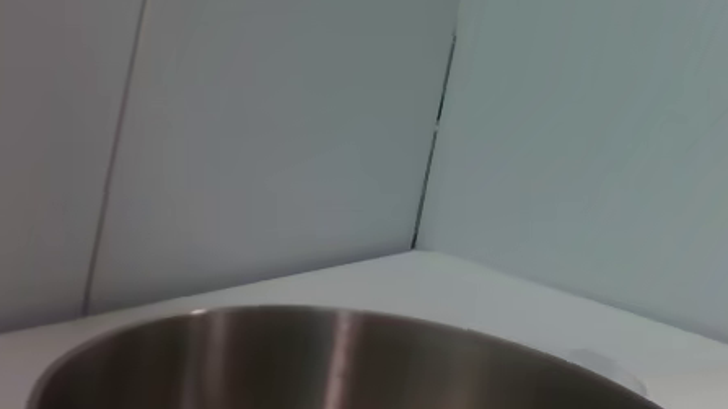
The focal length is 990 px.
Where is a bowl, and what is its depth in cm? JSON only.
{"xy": [245, 378], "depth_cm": 37.3}
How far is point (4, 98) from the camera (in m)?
0.533
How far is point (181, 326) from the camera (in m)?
0.358
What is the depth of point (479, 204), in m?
0.939
